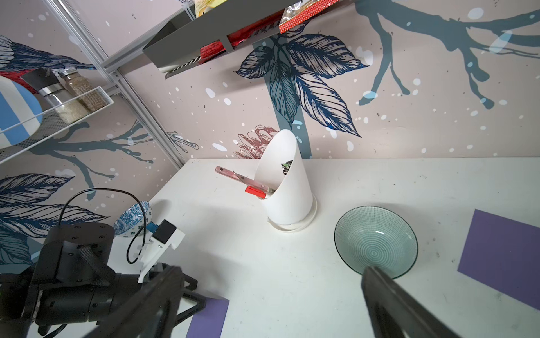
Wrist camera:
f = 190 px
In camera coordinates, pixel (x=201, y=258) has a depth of 17.6 inches.
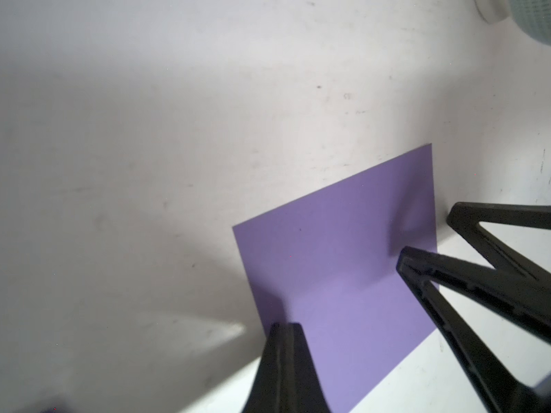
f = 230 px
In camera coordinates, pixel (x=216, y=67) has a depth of 2.9 inches.
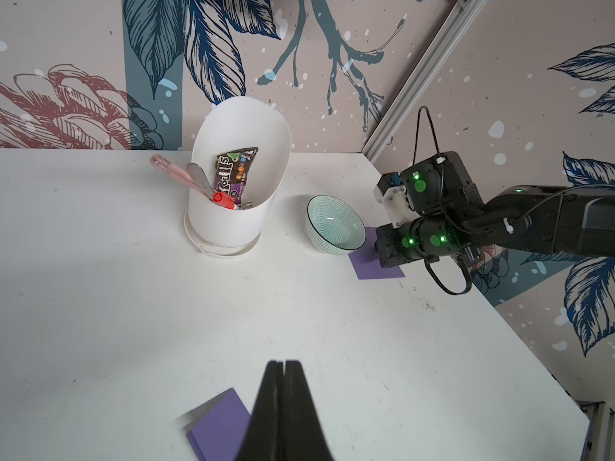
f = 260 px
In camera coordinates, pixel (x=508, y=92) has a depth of 23.0 inches.
